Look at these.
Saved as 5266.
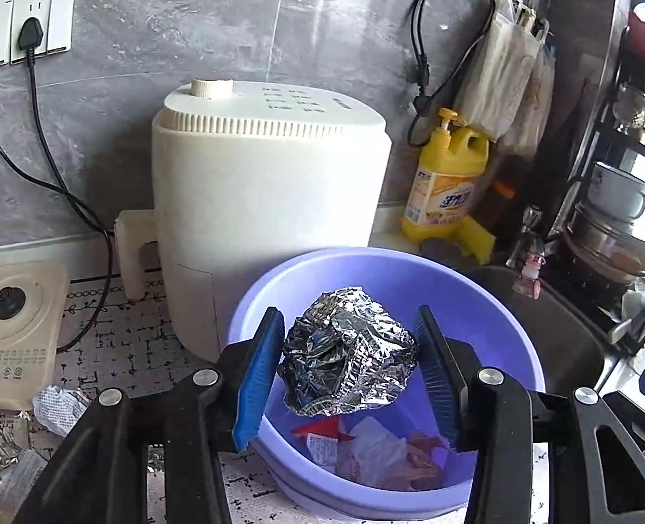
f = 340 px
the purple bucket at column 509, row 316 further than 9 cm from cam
yes
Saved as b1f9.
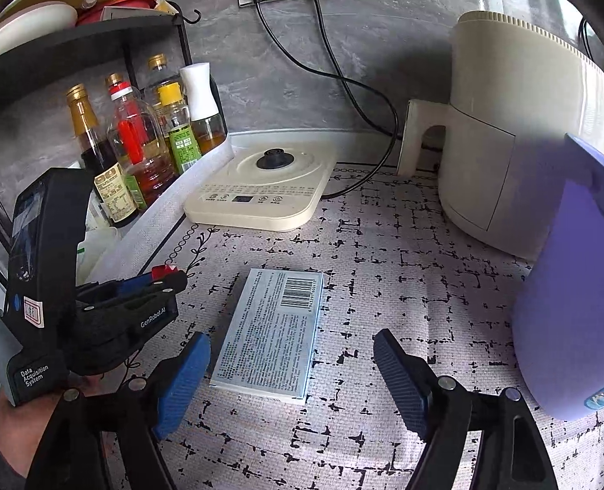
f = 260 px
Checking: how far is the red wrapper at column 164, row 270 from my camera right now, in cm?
20.8 cm
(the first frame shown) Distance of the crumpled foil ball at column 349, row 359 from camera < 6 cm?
no
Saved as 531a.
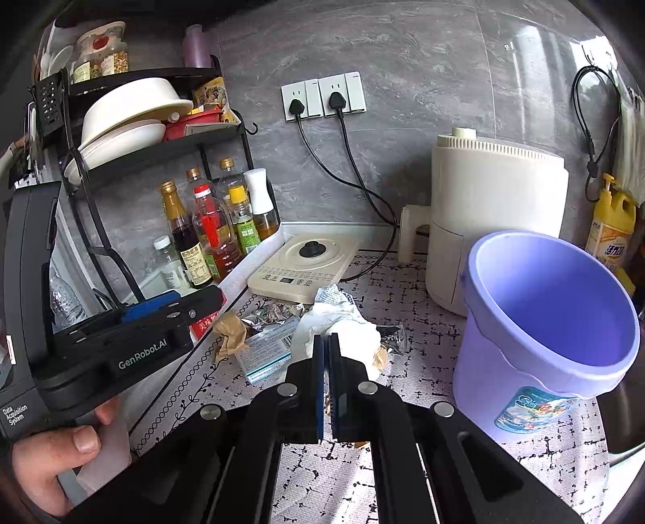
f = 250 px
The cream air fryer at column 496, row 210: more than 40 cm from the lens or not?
no
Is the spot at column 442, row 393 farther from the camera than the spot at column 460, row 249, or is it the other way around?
the spot at column 460, row 249
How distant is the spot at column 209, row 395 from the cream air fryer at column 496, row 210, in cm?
43.1 cm
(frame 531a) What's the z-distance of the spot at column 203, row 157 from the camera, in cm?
57.2 cm
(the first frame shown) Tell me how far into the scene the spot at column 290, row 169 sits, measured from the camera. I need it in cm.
21.4 cm
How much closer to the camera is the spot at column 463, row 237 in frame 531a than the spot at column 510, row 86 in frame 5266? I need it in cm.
17.6 cm
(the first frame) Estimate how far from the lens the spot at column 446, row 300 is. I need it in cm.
25.2 cm
